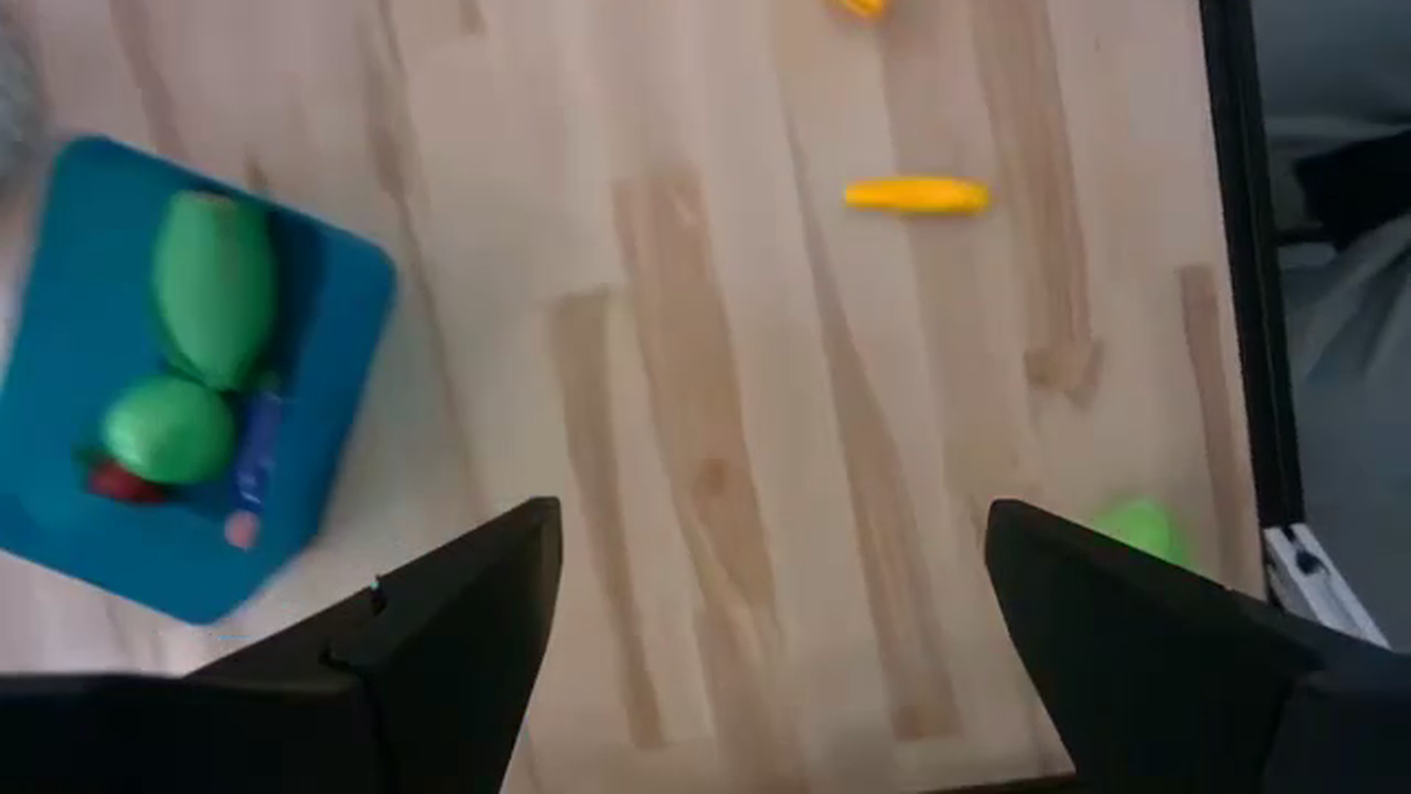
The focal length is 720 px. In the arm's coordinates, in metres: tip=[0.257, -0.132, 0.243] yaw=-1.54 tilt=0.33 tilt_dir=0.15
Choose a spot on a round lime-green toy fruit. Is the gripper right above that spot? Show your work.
Round lime-green toy fruit: pixel (168, 426)
Spot straight below the gripper: (754, 426)
Error right in the image ≈ -0.280 m
Error up in the image ≈ 0.005 m
Image right, in the arm's axes = (cos(yaw), sin(yaw)) = (cos(-1.54), sin(-1.54)) = (0.031, -1.000)
Image up, in the arm's axes = (-sin(yaw), cos(yaw)) = (1.000, 0.031)
Move = error right × image right + error up × image up = -0.280 × (0.031, -1.000) + 0.005 × (1.000, 0.031) = (-0.004, 0.280) m
Target = tip + move = (0.257, -0.132) + (-0.004, 0.280) = (0.253, 0.148) m
Distance to move = √((-0.004)² + 0.280²) = 0.280 m
Lined up (within 0.02 m)? 0.280 ≥ 0.02, so no
